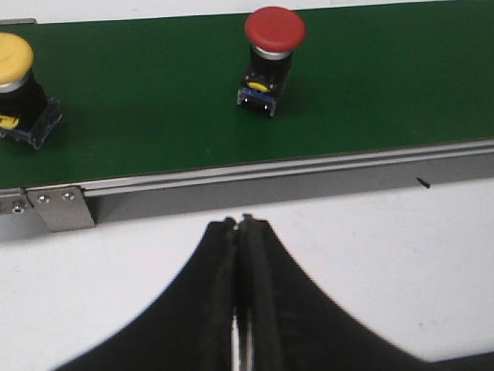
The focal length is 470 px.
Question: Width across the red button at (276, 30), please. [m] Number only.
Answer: 0.040

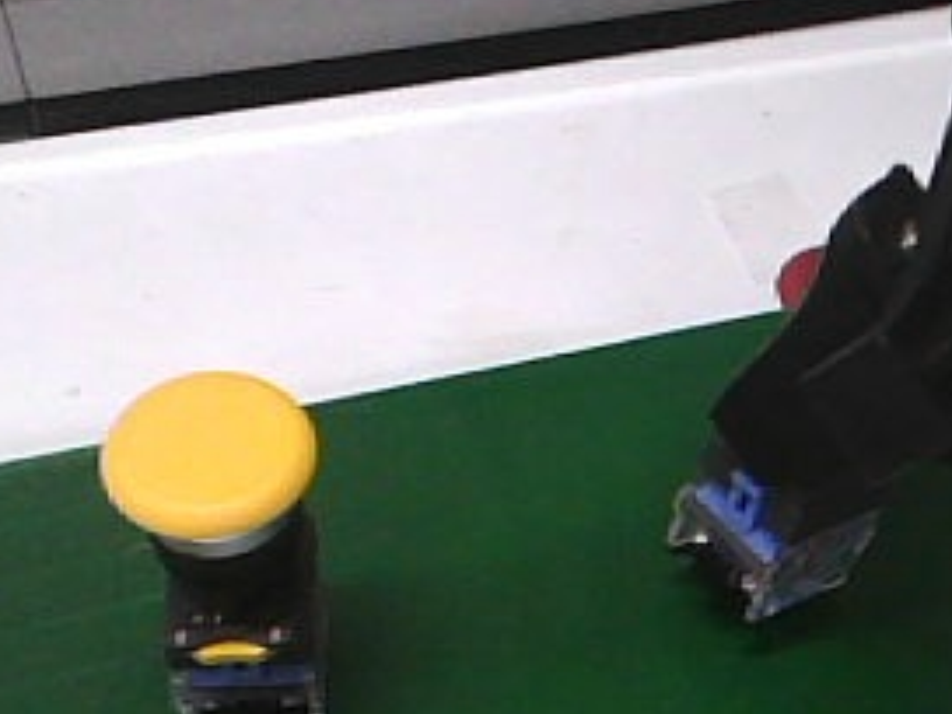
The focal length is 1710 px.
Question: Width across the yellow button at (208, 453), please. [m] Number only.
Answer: 0.035

